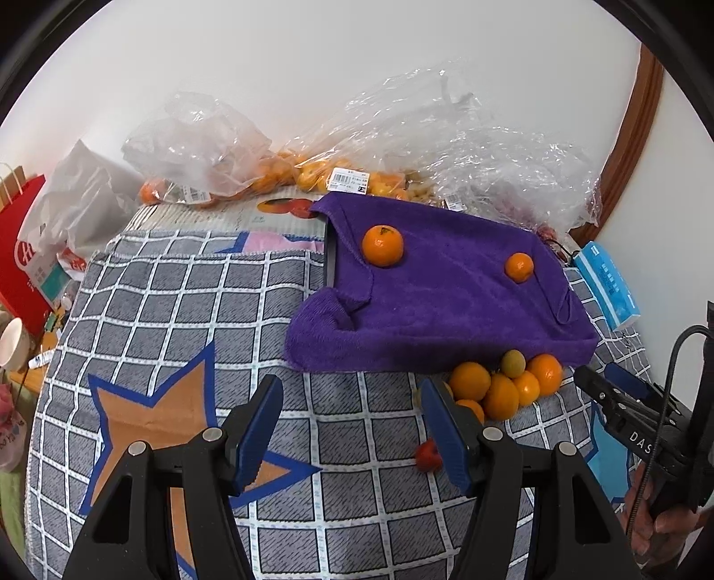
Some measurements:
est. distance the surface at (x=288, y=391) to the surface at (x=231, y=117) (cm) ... 30.3
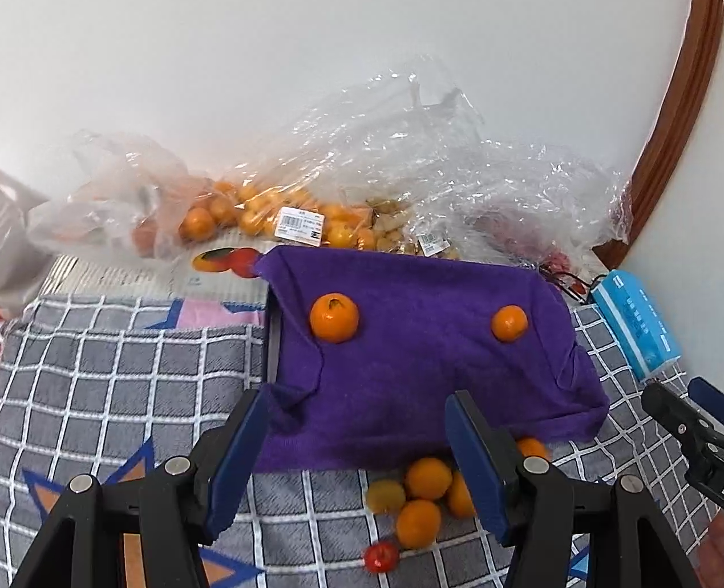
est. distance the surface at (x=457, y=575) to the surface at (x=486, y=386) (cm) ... 17.7
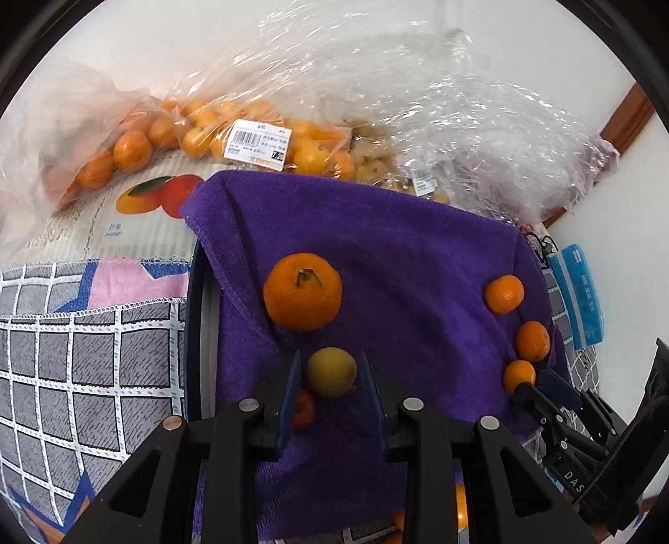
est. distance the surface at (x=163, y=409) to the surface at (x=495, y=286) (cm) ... 26.2
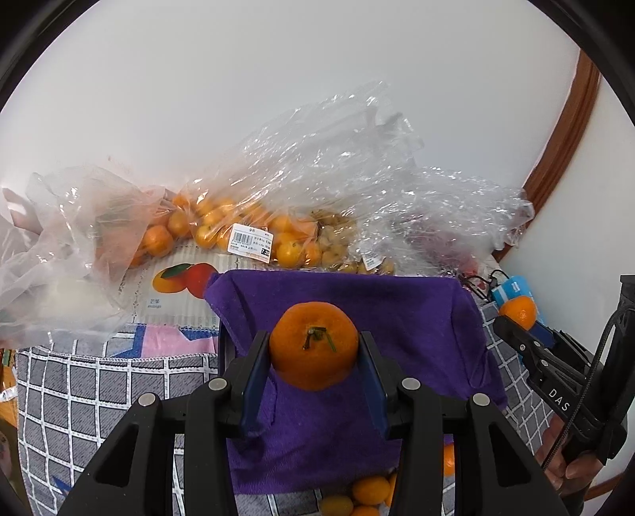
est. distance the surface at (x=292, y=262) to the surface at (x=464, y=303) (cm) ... 25.3
